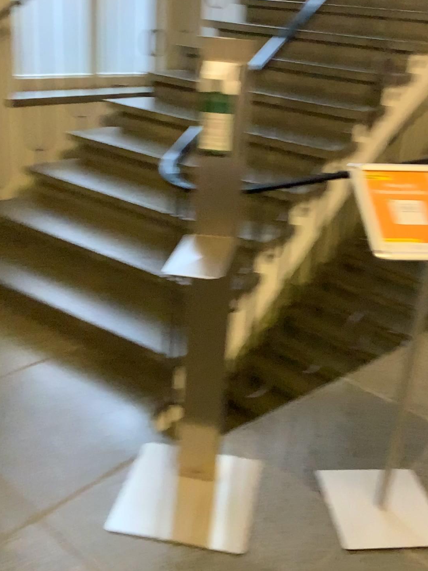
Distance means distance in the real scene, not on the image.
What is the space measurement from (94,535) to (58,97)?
2.87m

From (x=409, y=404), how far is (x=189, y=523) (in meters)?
1.08

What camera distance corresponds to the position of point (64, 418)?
2.31 metres

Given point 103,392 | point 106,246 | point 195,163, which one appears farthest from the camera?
point 106,246

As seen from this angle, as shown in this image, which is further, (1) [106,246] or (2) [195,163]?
(1) [106,246]

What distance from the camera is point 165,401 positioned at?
2303 millimetres

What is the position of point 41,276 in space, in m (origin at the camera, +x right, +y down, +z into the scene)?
(-0.83, -0.05, 3.04)

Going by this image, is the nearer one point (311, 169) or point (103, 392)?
point (103, 392)

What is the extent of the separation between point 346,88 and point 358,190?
2280 millimetres

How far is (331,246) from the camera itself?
2349 mm

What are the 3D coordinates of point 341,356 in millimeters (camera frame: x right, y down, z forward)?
(548, 306, 2709)

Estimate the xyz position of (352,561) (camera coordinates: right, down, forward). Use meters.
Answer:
(0.39, 0.78, 1.80)

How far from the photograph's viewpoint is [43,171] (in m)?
3.64

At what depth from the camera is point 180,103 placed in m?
4.01

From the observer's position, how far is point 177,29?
4676mm

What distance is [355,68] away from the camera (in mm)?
3746

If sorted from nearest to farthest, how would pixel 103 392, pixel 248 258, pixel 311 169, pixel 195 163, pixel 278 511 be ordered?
1. pixel 195 163
2. pixel 278 511
3. pixel 248 258
4. pixel 103 392
5. pixel 311 169

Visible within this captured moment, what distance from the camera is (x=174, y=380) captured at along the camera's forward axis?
2.15 m

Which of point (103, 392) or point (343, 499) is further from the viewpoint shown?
point (103, 392)

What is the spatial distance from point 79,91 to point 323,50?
1563 mm

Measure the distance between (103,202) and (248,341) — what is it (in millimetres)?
1322

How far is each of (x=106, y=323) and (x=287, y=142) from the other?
142 centimetres

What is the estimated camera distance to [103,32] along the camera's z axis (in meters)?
3.91
